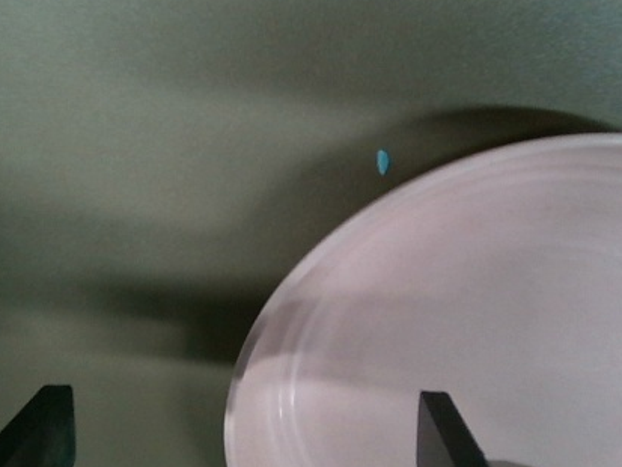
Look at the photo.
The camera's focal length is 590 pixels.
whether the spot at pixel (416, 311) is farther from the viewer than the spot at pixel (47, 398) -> yes
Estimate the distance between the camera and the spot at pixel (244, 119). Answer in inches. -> 6.5 in
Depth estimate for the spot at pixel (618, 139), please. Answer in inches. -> 6.2 in
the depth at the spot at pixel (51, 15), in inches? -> 6.0 in
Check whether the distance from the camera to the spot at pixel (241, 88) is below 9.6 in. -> yes
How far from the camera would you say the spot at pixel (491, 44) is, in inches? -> 6.2 in
